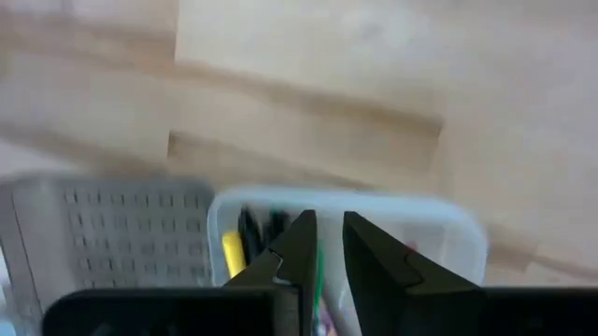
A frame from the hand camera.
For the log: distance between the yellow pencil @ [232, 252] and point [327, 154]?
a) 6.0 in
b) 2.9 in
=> b
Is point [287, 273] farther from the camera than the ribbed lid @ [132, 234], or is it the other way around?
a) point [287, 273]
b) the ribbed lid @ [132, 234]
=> b
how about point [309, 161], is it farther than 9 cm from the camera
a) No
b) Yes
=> b
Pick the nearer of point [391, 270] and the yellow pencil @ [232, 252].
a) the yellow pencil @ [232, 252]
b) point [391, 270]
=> b
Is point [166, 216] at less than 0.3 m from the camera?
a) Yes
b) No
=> a
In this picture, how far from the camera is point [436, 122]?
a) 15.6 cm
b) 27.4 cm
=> a
